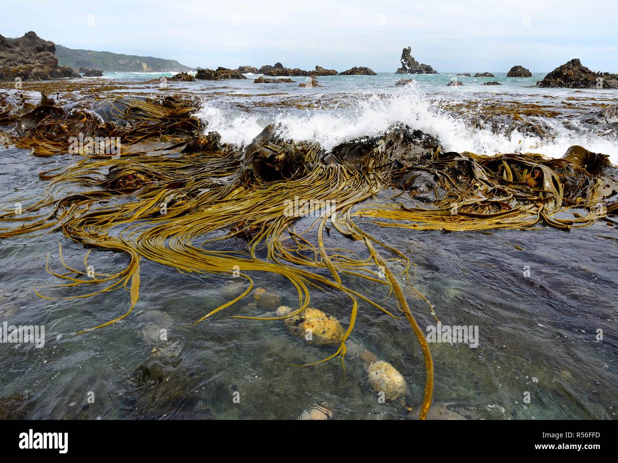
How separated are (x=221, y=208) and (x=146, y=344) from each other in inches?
101

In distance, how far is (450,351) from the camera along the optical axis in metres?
2.05

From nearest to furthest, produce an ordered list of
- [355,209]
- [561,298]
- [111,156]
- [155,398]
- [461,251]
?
[155,398], [561,298], [461,251], [355,209], [111,156]

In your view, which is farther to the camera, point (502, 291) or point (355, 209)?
point (355, 209)

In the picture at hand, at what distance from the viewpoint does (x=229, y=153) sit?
707 centimetres

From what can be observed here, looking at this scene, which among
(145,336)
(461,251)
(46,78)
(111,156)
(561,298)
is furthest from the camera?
(46,78)

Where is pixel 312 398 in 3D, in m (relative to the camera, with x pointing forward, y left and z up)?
(1.76, -0.02, -0.97)

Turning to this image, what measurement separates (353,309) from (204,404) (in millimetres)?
1198

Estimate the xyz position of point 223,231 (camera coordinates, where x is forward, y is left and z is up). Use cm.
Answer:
(381, 107, 1)

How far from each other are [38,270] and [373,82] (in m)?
37.1

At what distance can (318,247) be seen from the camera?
129 inches

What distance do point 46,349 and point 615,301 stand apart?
14.0ft

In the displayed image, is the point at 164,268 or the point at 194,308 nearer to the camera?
the point at 194,308

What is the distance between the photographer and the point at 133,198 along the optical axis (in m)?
4.76

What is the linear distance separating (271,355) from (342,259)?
137 centimetres

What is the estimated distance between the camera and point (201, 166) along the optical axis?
6.36 meters

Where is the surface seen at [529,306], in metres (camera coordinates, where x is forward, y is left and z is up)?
(2.44, -1.77, -0.61)

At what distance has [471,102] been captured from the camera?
13073mm

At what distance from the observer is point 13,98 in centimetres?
1303

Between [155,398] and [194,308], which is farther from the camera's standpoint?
[194,308]

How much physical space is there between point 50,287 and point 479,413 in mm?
3340

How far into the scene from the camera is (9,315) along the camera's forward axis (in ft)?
7.50

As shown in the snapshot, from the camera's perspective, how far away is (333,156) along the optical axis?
21.4ft
